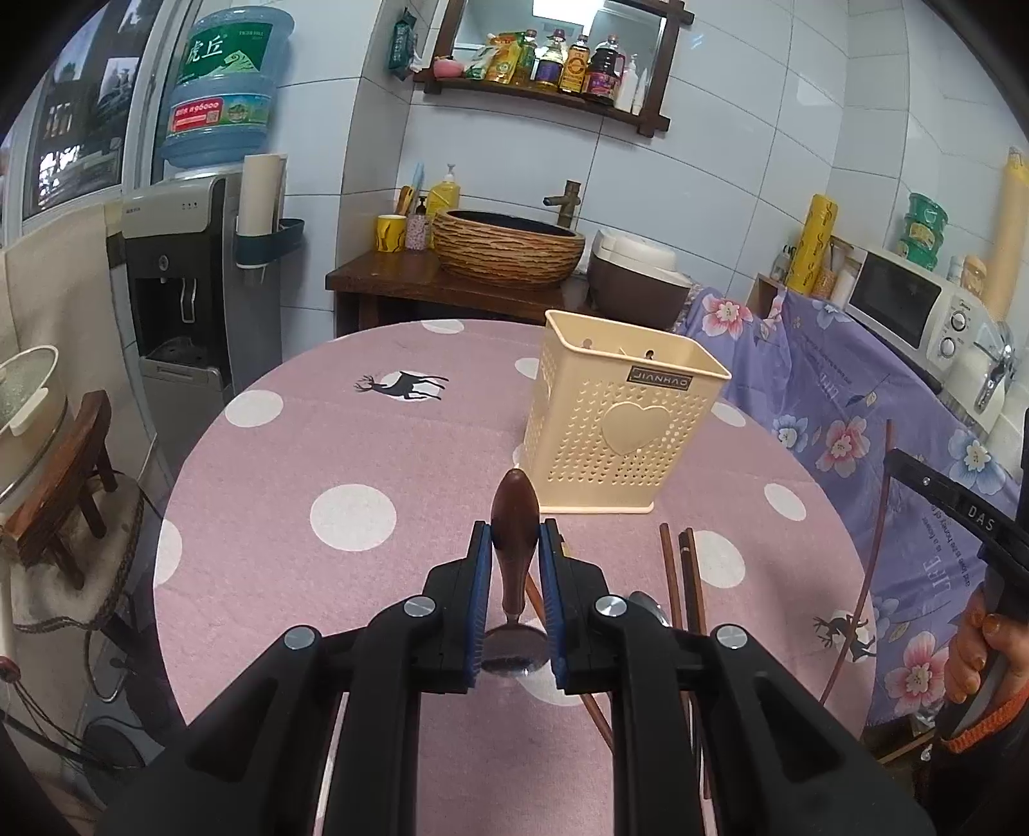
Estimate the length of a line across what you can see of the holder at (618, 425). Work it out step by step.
Real size ≈ 16.6 cm
Edges: (608, 512), (641, 327)
Size in pixels = sqrt((641 - 608)^2 + (512 - 327)^2) = 188 px
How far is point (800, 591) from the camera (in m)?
0.297
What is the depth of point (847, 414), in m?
0.703
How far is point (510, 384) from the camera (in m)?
0.505
